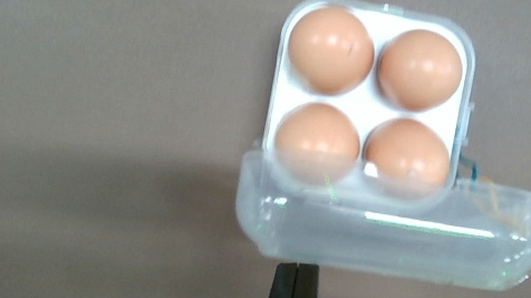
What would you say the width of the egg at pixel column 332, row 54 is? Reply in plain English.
The estimated width of the egg at pixel column 332, row 54 is 3.9 cm.
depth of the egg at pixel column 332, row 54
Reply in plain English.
Along the camera's viewing axis, the egg at pixel column 332, row 54 is 19.9 cm out.
